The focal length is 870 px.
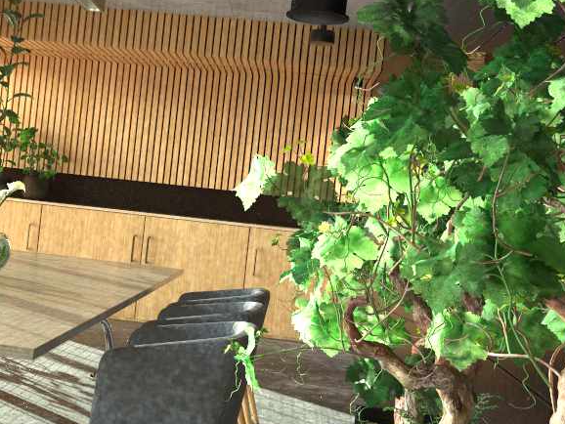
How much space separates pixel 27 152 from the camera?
10236 mm

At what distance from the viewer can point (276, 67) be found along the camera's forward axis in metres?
9.81

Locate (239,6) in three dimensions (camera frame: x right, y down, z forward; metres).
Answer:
(-0.44, -2.10, 8.82)

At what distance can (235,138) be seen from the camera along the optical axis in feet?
34.6

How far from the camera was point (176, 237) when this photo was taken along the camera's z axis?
392 inches

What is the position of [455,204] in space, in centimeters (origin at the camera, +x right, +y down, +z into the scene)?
(29, -1, 149)

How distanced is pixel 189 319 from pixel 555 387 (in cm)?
227

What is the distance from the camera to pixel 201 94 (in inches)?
415

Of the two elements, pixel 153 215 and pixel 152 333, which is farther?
pixel 153 215

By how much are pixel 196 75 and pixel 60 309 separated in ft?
23.3

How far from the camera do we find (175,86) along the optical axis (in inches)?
416

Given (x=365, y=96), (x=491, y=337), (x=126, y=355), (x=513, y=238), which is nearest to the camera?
(x=513, y=238)

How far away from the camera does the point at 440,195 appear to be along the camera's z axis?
1.48 metres

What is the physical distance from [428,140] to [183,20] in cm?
848

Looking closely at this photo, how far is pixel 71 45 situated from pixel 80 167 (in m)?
1.67

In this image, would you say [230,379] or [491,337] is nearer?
[491,337]

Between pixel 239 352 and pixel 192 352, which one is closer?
pixel 239 352

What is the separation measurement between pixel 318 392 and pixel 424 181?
600 cm

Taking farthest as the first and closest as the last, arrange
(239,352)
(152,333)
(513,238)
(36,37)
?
(36,37)
(152,333)
(239,352)
(513,238)

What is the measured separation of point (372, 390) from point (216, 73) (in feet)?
28.0

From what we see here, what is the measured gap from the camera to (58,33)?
9.43 meters

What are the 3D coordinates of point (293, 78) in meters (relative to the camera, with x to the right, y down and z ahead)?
(0.13, -1.61, 10.49)

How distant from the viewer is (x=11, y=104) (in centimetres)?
1058
